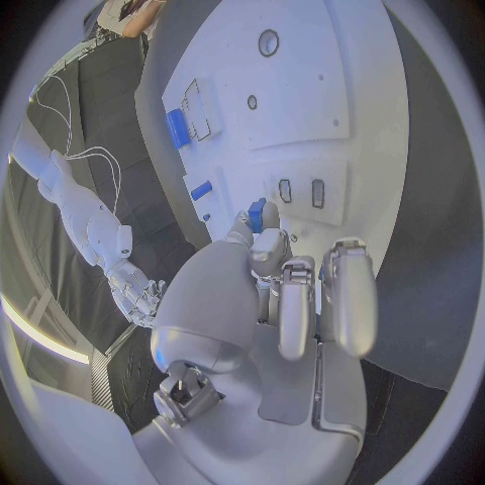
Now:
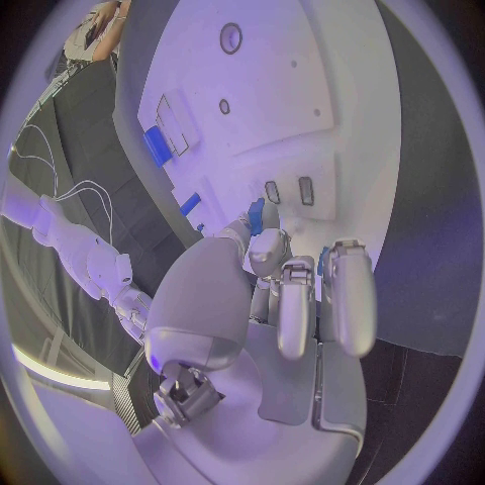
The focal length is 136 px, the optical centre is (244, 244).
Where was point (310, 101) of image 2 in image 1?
[331, 112]
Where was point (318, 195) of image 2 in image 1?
[328, 199]
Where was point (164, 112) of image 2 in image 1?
[192, 96]
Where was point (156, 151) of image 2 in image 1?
[176, 132]
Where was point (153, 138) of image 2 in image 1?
[175, 120]
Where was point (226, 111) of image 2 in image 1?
[253, 107]
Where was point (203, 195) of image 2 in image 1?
[215, 184]
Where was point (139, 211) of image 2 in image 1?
[145, 194]
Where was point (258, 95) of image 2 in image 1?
[285, 98]
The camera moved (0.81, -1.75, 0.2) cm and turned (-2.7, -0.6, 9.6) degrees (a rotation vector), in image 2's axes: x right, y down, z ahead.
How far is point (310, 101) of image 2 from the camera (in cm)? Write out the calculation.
In image 1: (331, 112)
Lens distortion: too large to triangulate
Estimated depth: about 6.7 cm
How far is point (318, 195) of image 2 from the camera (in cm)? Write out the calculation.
In image 1: (328, 199)
Lens distortion: too large to triangulate
Estimated depth: about 10.7 cm
